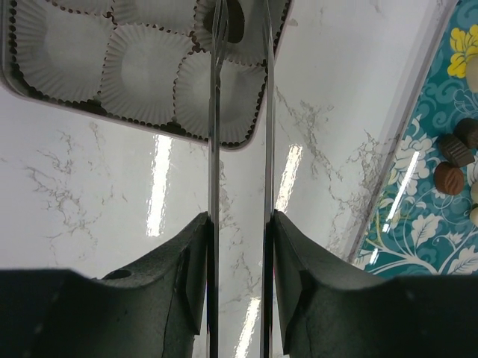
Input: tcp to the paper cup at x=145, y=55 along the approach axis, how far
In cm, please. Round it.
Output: 15 centimetres ahead.
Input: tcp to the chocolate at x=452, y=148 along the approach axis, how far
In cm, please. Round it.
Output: 12 centimetres ahead.
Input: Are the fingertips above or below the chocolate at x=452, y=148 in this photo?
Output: In the photo, the fingertips are below the chocolate at x=452, y=148.
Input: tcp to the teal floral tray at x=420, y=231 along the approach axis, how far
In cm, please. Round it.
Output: 8 centimetres ahead.
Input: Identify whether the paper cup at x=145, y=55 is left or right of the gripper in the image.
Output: For the paper cup at x=145, y=55, it's left.
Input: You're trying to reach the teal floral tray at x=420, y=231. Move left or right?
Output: My answer: right.
